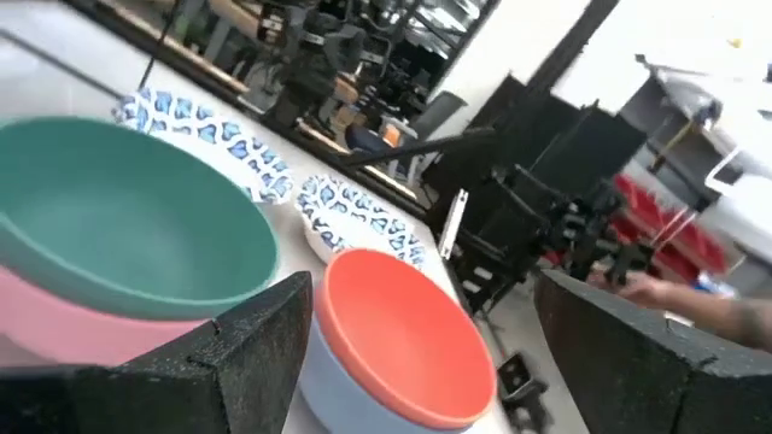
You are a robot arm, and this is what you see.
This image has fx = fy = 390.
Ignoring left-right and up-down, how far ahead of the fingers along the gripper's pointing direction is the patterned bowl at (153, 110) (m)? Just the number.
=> 0.301
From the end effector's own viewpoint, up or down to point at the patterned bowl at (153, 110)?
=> up
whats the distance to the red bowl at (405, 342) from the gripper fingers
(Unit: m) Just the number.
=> 0.241
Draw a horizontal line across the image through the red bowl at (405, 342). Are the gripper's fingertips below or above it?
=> above
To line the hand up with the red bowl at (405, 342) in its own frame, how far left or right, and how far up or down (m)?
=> 0.003 to the right / 0.157 down
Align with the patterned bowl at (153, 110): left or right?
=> left
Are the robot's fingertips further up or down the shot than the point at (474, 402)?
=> up
